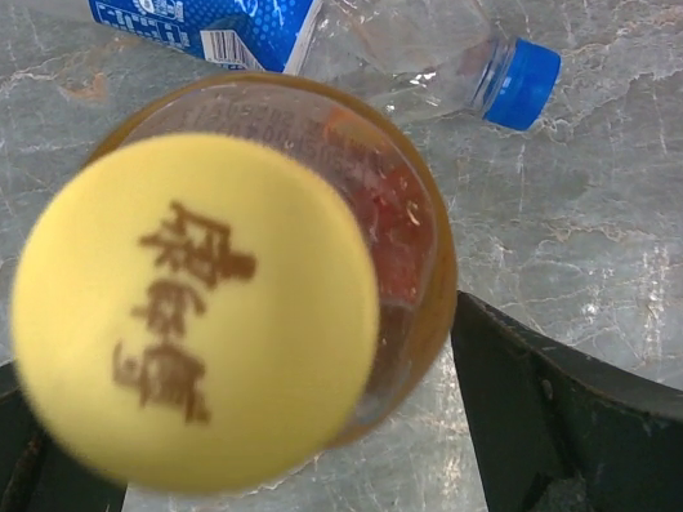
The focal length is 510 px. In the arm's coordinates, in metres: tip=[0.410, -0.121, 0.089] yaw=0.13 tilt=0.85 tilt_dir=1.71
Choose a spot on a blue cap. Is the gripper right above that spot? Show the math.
Blue cap: at (529, 81)
Spot straight below the gripper: (308, 286)
Gap right in the picture ≈ 0.076 m
Gap up in the picture ≈ 0.075 m
Picture right, in the arm's axes = (cos(yaw), sin(yaw)) = (cos(0.13), sin(0.13)) = (0.992, 0.130)
Picture up, in the arm's axes = (-sin(yaw), cos(yaw)) = (-0.130, 0.992)
Move = gap right × picture right + gap up × picture up = 0.076 × (0.992, 0.130) + 0.075 × (-0.130, 0.992) = (0.066, 0.084) m
Goal = tip + move = (0.410, -0.121) + (0.066, 0.084) = (0.476, -0.037) m
Length of the move = √(0.066² + 0.084²) = 0.107 m
Lined up (within 0.02 m)? 0.107 ≥ 0.02, so no
